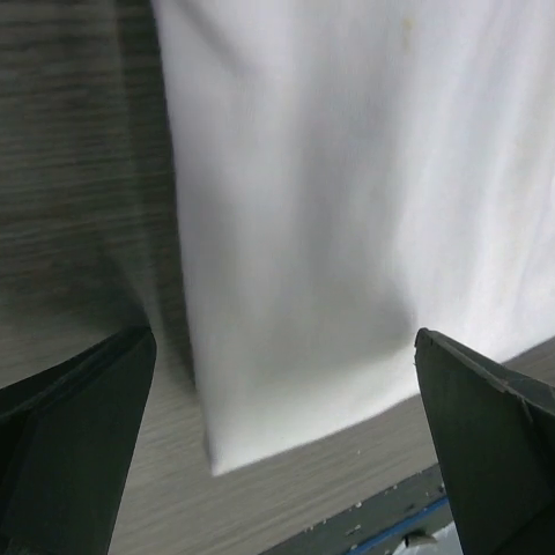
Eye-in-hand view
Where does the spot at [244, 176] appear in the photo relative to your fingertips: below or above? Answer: The spot at [244, 176] appears above the fingertips in the photo.
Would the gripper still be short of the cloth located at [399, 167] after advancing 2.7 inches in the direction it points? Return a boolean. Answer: false
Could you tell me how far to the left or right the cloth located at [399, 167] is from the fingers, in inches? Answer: Estimate: 1.4 inches right.
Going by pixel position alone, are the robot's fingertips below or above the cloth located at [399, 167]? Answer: In the picture, the robot's fingertips are below the cloth located at [399, 167].
